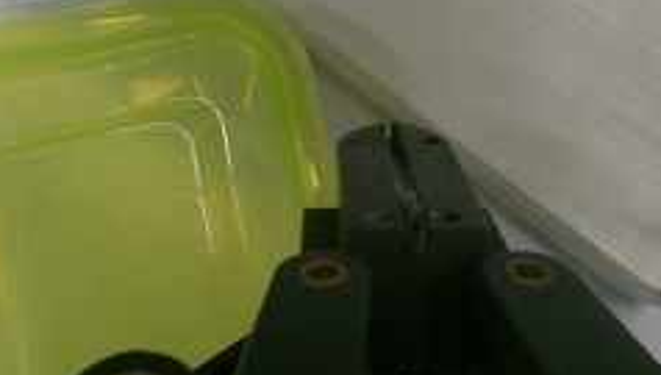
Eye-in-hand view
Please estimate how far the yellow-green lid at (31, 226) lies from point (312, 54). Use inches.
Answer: 3.4 inches
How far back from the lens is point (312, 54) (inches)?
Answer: 6.6 inches
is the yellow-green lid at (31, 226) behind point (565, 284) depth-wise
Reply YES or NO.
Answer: YES
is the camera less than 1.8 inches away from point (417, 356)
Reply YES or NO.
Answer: NO
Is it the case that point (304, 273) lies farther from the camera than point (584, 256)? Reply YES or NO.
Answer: NO
